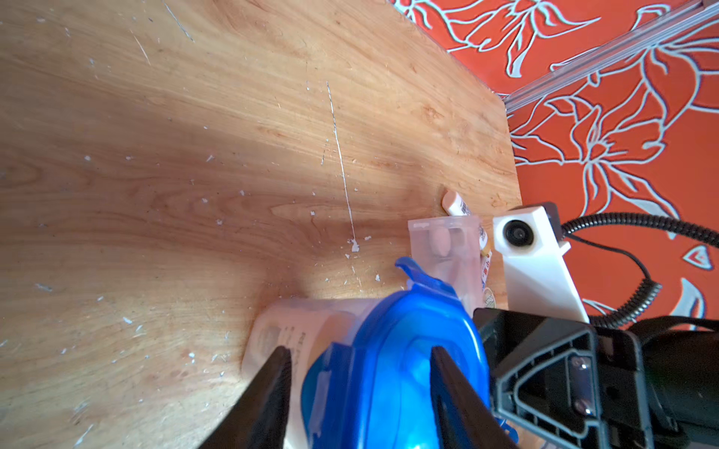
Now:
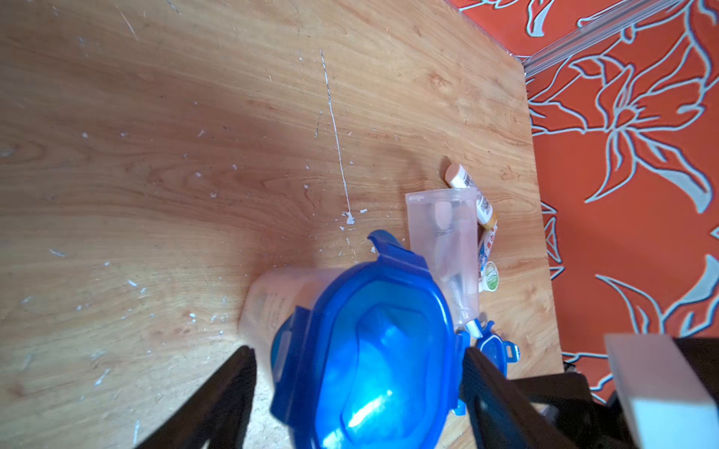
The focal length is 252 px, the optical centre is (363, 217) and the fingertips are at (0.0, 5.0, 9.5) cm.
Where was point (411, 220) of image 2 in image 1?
[414, 247]
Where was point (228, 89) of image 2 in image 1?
[238, 115]
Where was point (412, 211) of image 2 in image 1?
[415, 238]
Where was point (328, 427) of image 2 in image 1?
out of view
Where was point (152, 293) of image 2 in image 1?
[148, 331]
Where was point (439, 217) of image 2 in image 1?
[440, 244]
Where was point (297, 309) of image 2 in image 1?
[332, 345]
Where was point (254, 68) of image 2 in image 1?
[264, 95]
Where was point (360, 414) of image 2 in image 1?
out of view
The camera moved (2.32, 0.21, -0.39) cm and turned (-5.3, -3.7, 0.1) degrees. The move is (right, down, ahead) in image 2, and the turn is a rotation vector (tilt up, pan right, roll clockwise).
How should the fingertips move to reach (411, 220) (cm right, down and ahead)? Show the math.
In image 1: (414, 247)
Lens distortion: small
Corrected for the turn = (414, 247) rotated by (5.3, 3.7, -0.1) degrees = (431, 224)
Disparity in x = 431 - 411 = 20 px
Pixels from centre = 431 - 363 = 68 px
Depth = (focal length * move right - pixels from centre * move ahead) / disparity = (252 * 2.32 - 68 * (-0.39)) / 20 = (584.64 - (-26.52)) / 20 = 611.16 / 20 = 30.6 cm
Right of the camera = (x - centre x) * depth / focal length = (411 - 363) * 30.6 / 252 = 5.8 cm
Down from the camera = (y - centre y) * depth / focal length = (220 - 217) * 30.6 / 252 = 0.4 cm
Offset = (right, down, depth) - fingertips = (5.8, 0.4, 30.6) - (0.0, 5.0, 9.5) = (5.8, -4.6, 21.1) cm
Would closing now pinch that exact spot? no
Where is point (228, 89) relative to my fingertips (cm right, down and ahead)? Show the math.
In image 1: (238, 115)
Lens distortion: small
Corrected for the turn = (238, 115) rotated by (5.3, 3.7, -0.1) degrees = (253, 91)
Disparity in x = 253 - 228 = 25 px
Pixels from centre = 253 - 363 = -110 px
Depth = (focal length * move right - pixels from centre * move ahead) / disparity = (252 * 2.32 - (-110) * (-0.39)) / 25 = (584.64 - 42.9) / 25 = 541.74 / 25 = 21.7 cm
Right of the camera: about -11.6 cm
Down from the camera: about -10.4 cm
Offset = (right, down, depth) - fingertips = (-11.6, -10.4, 21.7) - (0.0, 5.0, 9.5) = (-11.6, -15.4, 12.2) cm
Would closing now pinch that exact spot? no
